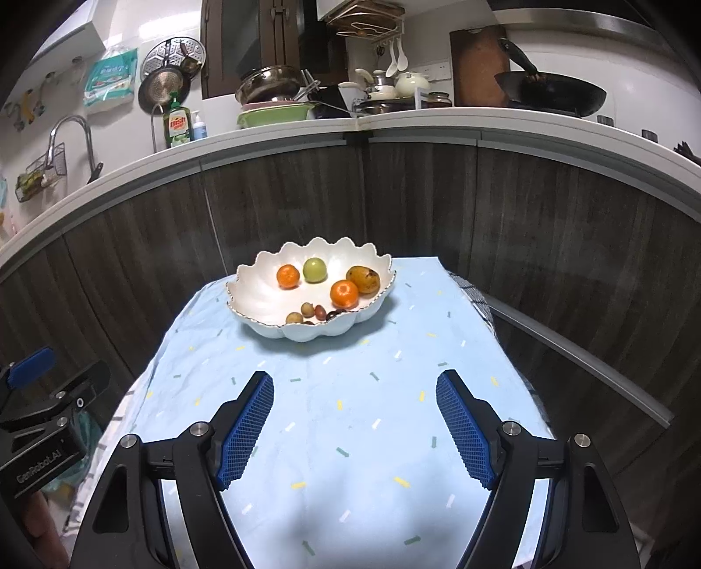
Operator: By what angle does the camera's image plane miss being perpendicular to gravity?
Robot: ~60 degrees
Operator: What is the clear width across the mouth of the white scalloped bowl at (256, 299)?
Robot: ~0.27 m
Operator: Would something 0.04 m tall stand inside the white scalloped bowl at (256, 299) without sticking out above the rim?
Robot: yes
